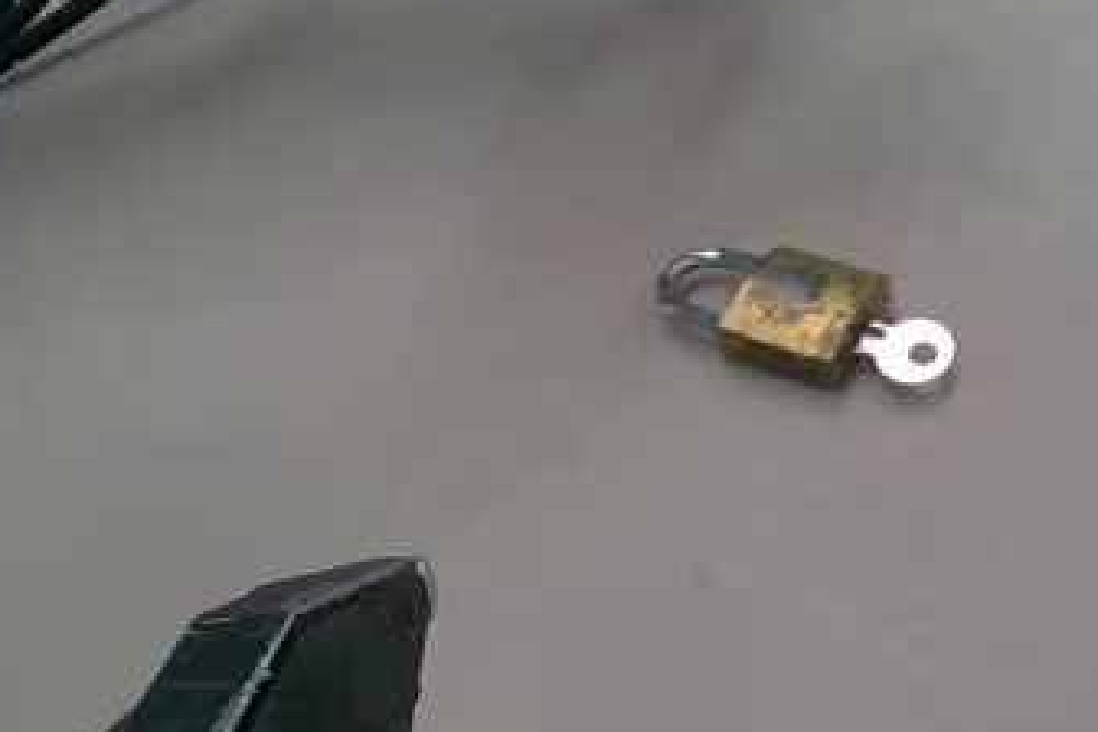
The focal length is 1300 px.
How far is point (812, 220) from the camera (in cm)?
25.1
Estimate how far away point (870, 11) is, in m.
0.296
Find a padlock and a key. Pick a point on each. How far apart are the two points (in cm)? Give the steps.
Padlock: at (792, 308), depth ≈ 22.4 cm
Key: at (910, 351), depth ≈ 22.4 cm
Gap in the image plane ≈ 2.2 cm
Depth gap = 22.4 - 22.4 = 0.0 cm
Total distance = sqrt(gap in the image plane^2 + depth gap^2) = sqrt(2.2^2 + 0.0^2) = 2.2 cm
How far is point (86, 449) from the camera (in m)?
0.236
